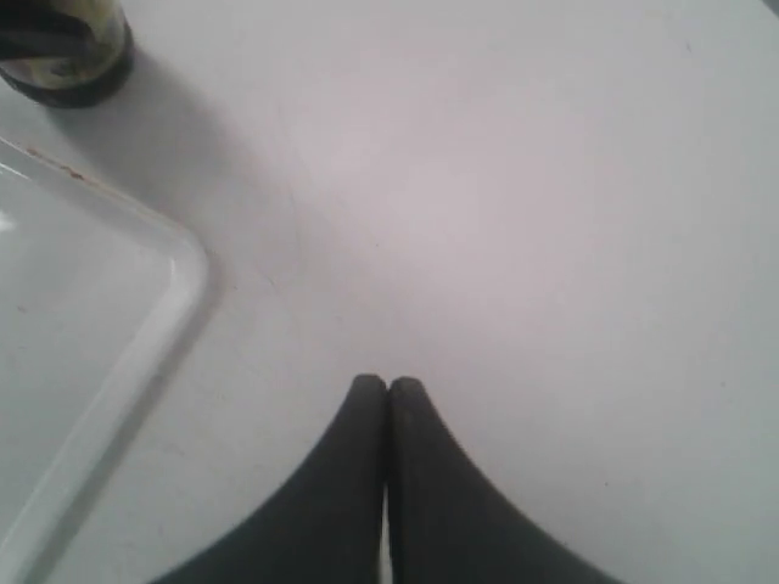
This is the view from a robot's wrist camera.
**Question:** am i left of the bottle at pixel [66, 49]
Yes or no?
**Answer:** no

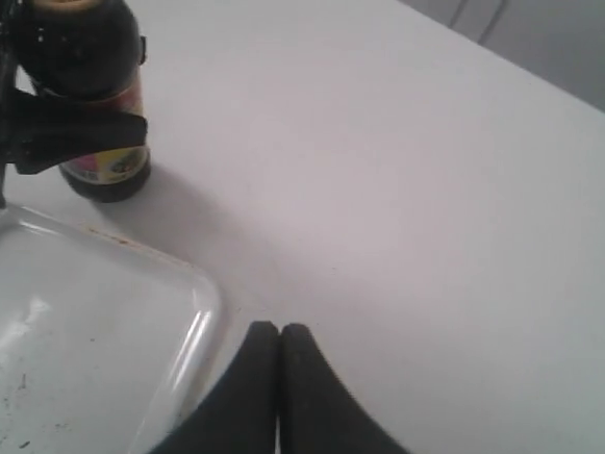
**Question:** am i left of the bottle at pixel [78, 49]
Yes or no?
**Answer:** no

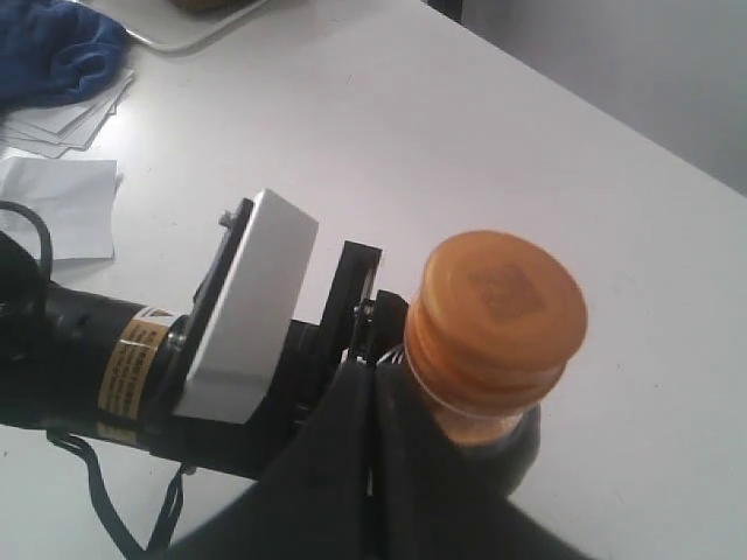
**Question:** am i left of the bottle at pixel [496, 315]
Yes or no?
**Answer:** yes

